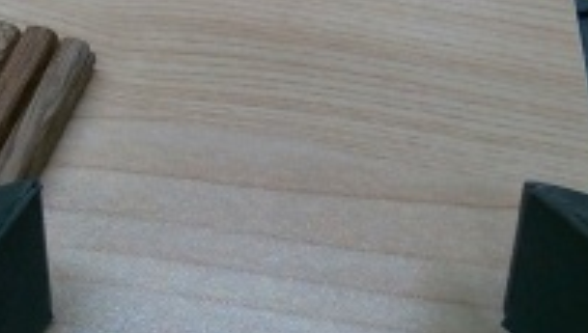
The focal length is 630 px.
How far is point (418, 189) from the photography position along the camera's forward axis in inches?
4.91

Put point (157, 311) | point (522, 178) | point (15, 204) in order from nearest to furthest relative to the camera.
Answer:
point (15, 204), point (157, 311), point (522, 178)

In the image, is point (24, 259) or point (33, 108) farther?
point (33, 108)

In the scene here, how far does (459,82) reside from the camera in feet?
0.46

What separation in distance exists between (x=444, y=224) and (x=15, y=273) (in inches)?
3.08

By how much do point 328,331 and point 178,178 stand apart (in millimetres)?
39

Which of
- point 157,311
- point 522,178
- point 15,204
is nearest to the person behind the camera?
point 15,204

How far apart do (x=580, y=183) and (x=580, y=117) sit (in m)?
0.02

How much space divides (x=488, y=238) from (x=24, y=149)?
0.283 feet

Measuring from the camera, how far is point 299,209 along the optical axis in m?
0.12

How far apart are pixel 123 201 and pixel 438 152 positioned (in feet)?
0.21

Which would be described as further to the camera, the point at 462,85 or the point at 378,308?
the point at 462,85

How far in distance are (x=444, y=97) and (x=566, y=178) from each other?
0.03 m

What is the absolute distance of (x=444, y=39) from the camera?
0.15 meters

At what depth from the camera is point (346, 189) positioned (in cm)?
12.2

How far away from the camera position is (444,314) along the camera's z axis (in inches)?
4.41

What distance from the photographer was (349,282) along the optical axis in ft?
0.37

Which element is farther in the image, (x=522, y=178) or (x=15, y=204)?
(x=522, y=178)

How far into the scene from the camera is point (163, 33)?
0.14 meters

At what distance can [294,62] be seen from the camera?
13.6 centimetres

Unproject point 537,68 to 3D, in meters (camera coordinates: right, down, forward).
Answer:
(0.054, -0.022, 0.147)

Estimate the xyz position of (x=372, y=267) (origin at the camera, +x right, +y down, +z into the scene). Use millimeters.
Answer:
(14, 18, 114)

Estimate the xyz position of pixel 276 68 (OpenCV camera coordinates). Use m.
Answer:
(-0.004, -0.021, 0.134)
